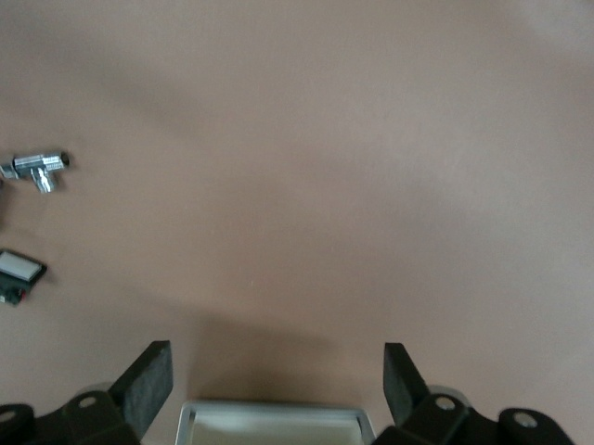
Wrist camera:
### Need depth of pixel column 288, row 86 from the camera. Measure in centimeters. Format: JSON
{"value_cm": 36.5}

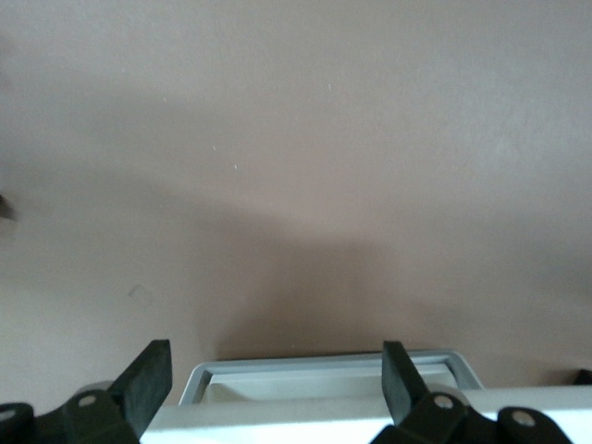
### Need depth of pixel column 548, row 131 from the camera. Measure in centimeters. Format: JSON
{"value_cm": 30.9}

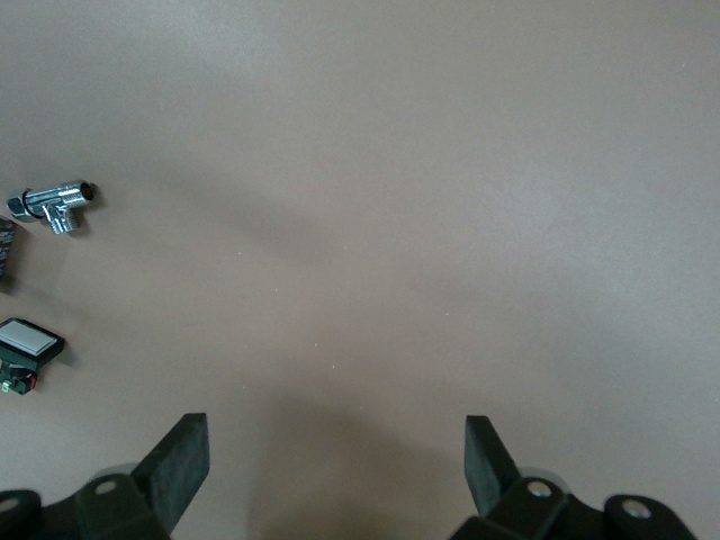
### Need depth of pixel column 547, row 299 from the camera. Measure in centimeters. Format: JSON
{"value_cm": 36.5}

